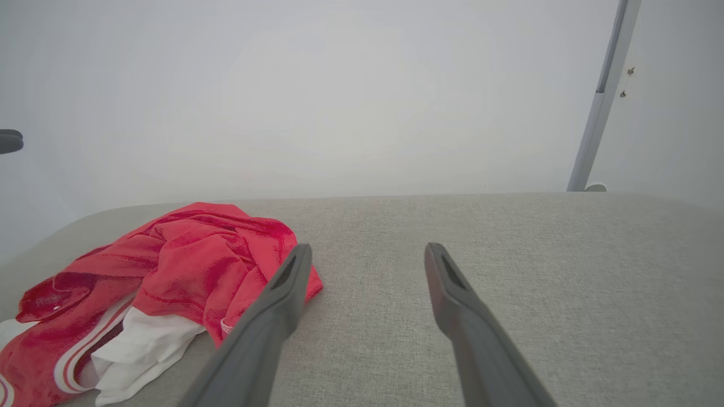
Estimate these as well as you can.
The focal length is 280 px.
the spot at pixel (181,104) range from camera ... 56.6 centimeters
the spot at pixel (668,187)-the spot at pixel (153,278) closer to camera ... The spot at pixel (153,278)
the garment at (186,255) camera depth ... 22.2 centimeters
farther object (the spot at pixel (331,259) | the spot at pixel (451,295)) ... The spot at pixel (331,259)
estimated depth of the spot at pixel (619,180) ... 60.2 centimeters
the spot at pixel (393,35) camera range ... 45.6 centimeters
